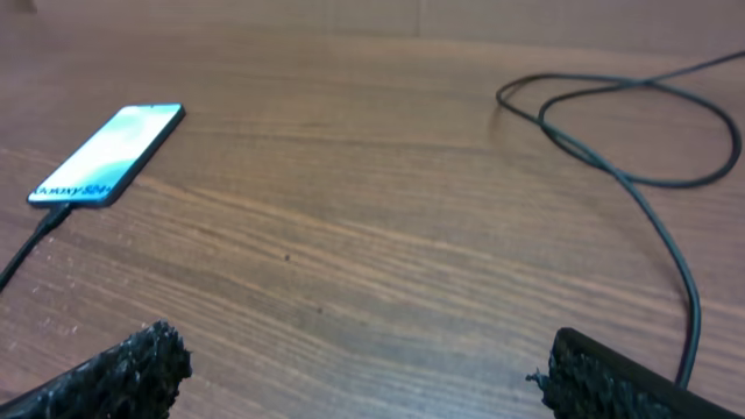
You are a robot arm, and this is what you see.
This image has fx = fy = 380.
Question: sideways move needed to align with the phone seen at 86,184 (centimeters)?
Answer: left by 24.6 cm

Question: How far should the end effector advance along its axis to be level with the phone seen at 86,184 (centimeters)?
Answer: approximately 22.9 cm

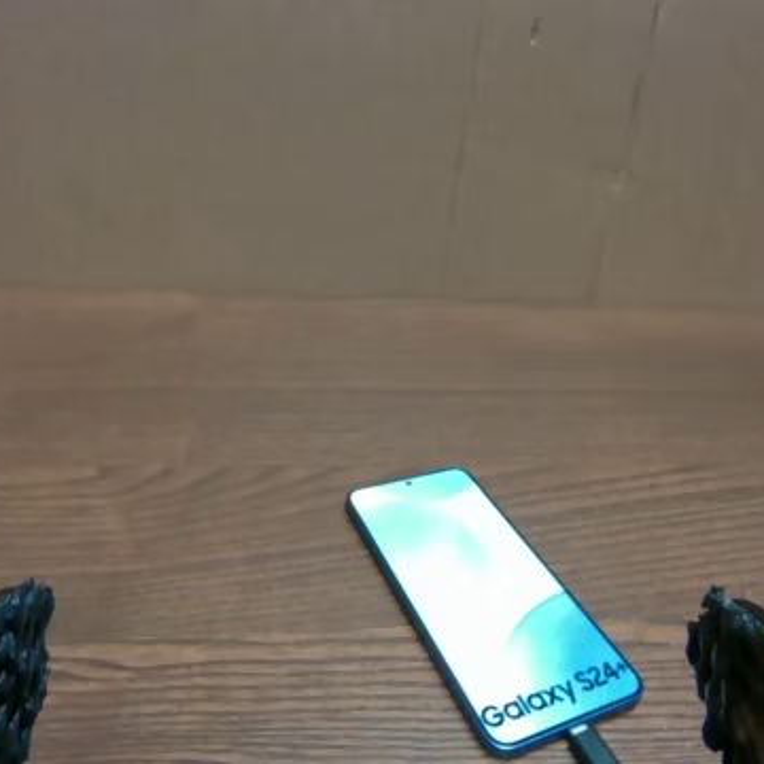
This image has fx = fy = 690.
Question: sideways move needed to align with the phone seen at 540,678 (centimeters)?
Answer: right by 6.6 cm

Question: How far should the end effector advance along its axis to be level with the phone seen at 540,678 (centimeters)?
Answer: approximately 12.7 cm

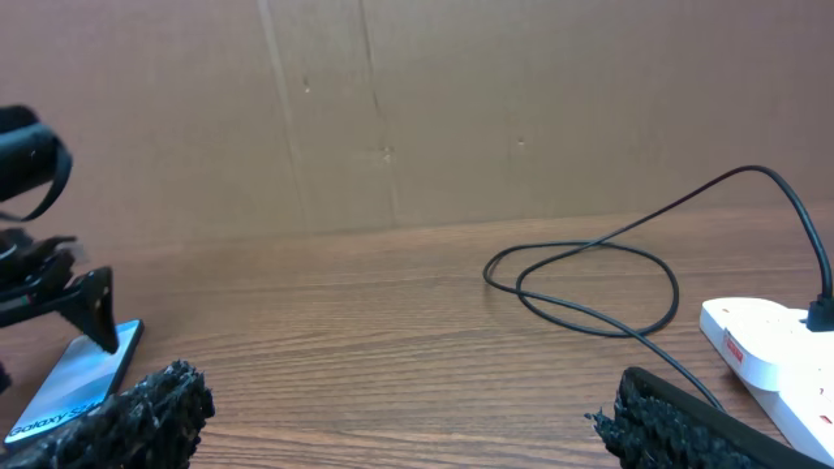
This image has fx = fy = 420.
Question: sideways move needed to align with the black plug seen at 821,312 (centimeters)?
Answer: right by 26.0 cm

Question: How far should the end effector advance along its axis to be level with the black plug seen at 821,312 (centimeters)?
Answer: approximately 15.3 cm

